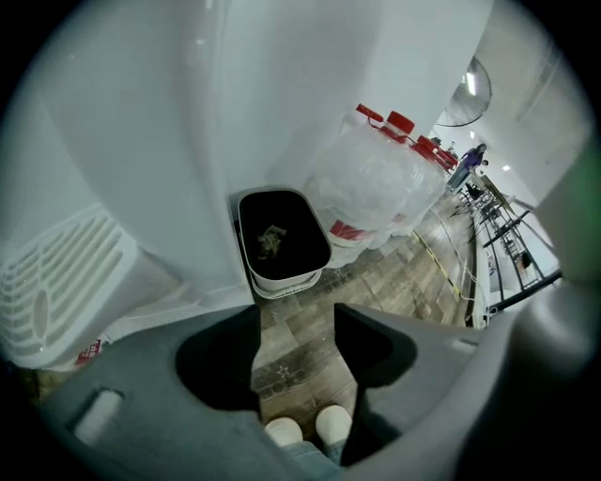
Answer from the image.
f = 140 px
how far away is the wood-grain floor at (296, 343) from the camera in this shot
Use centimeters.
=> approx. 37.7 cm
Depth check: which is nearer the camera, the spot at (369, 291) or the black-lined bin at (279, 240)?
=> the black-lined bin at (279, 240)
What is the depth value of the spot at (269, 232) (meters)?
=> approx. 0.379 m
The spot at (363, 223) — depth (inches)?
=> approx. 12.8 in
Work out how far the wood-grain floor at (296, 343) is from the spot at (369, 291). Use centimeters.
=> approx. 35.1 cm
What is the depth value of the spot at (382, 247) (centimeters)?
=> approx. 68.1 cm
